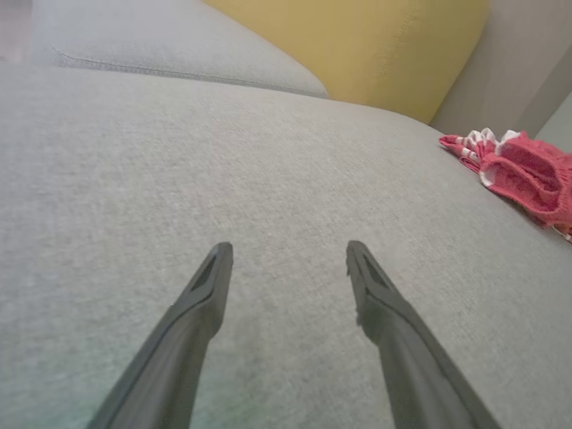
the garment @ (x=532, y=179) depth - 29.9 centimeters
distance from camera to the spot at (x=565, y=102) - 79.7 centimeters
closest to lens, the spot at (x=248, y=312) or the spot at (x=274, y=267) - the spot at (x=248, y=312)
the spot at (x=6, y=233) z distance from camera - 10.4 centimeters
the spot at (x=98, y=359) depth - 8.5 centimeters
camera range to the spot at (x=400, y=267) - 17.0 centimeters
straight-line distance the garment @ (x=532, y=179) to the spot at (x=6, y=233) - 41.4 centimeters
